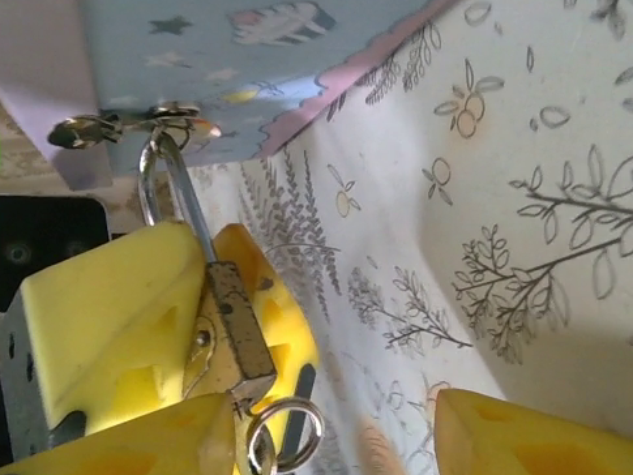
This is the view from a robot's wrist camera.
Operator: Would light from a torch held at the padlock at (236, 321) have to travel right or left across the picture to reach the clasp at (123, 125)?
Robot: left
Operator: If the photo were rotated 90 degrees counterclockwise, would the clasp at (123, 125) appear below or above the padlock at (236, 321)?
Robot: below
Operator: Suppose the wrist-camera picture is spun 180 degrees. Of the clasp at (123, 125) or the padlock at (236, 321), which ends up closer to the image's top?
Robot: the padlock
